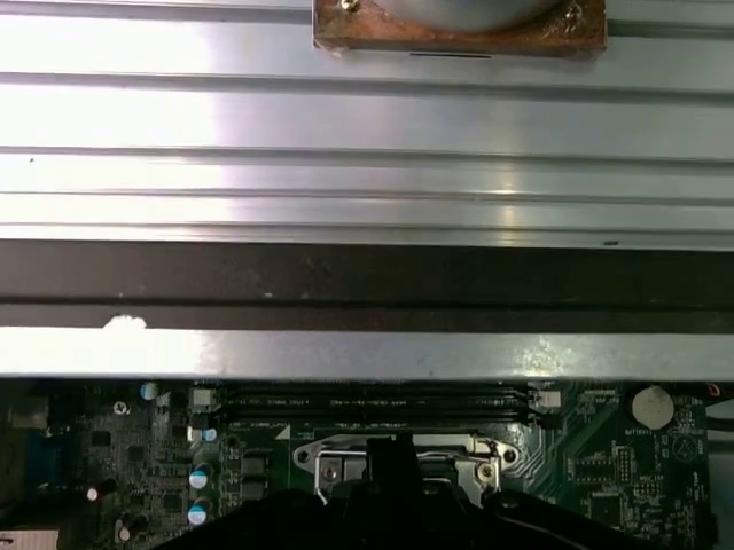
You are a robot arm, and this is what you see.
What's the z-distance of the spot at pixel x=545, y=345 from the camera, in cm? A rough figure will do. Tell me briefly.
The spot at pixel x=545, y=345 is at a depth of 6 centimetres.
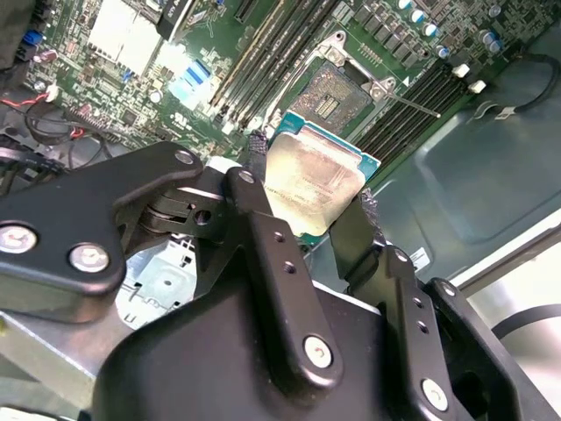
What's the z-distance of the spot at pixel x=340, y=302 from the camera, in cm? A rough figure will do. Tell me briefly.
The spot at pixel x=340, y=302 is at a depth of 9 centimetres.
